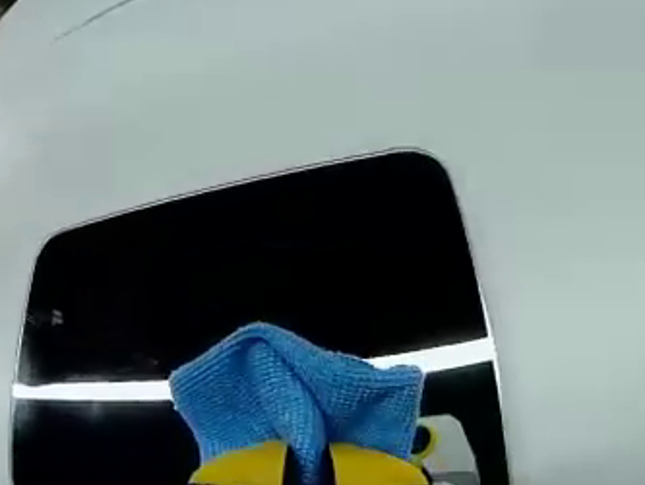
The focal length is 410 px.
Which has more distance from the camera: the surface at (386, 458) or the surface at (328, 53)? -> the surface at (328, 53)
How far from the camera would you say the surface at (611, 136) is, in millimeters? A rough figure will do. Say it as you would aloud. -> one hundred fifty-nine millimetres
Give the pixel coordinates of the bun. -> not in this picture
